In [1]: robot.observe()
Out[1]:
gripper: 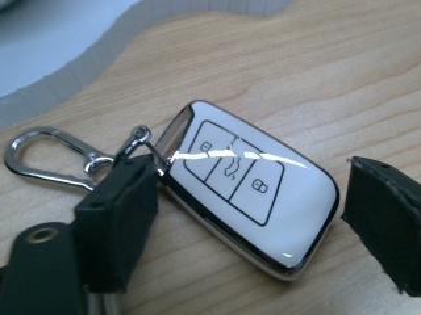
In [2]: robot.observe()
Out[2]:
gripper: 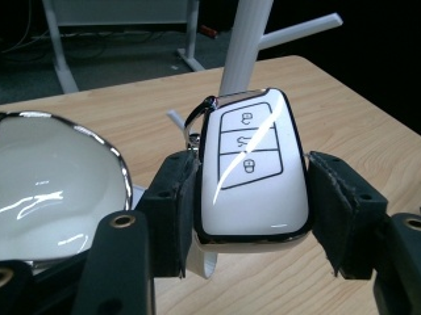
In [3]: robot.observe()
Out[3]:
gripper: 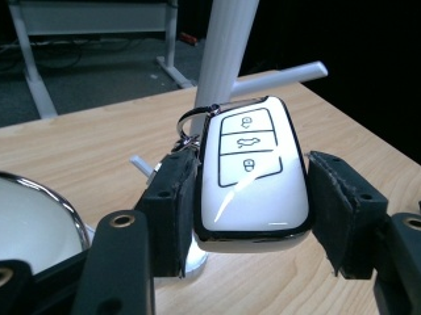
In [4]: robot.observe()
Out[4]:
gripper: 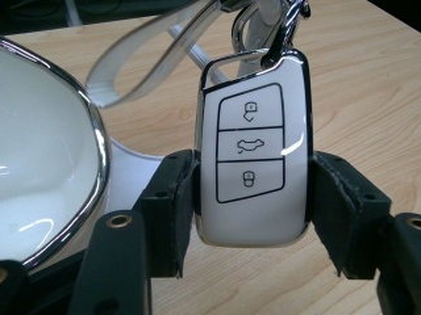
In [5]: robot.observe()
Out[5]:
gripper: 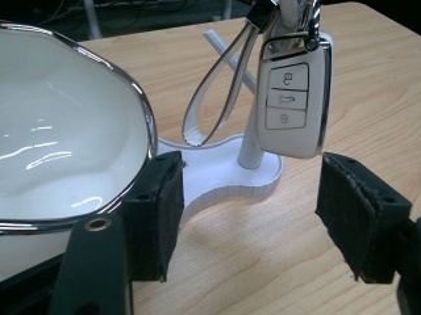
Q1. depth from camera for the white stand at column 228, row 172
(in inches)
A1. around 9.1in

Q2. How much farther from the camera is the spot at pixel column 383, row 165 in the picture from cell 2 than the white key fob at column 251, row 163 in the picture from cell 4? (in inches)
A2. 12.6in

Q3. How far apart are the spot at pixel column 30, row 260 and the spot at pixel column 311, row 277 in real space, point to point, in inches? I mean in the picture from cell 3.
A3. around 10.1in

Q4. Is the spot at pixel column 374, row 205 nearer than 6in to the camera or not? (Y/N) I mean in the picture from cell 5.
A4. Y

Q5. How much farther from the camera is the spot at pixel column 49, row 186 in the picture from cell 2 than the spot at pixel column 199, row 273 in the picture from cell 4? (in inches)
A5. 2.8in

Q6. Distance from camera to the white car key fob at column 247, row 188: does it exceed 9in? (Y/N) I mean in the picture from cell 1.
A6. N

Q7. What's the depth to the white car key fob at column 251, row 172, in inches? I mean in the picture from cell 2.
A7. around 3.6in

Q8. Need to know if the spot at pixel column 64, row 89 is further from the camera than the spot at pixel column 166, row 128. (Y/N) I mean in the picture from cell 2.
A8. Y

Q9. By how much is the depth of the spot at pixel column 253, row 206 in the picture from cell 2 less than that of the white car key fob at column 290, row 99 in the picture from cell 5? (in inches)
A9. 2.3in

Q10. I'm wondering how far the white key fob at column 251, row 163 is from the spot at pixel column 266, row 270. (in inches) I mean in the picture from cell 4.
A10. around 4.7in

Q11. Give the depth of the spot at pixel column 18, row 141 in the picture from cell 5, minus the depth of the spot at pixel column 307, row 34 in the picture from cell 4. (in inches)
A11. -7.7in

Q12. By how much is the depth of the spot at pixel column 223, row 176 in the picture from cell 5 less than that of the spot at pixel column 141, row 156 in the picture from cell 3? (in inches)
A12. 5.6in

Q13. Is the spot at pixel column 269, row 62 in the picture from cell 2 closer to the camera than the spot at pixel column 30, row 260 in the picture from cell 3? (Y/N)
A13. N

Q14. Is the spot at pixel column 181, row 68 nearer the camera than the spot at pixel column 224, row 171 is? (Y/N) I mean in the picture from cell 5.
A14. N

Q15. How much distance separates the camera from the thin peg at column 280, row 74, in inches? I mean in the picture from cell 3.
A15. around 5.3in

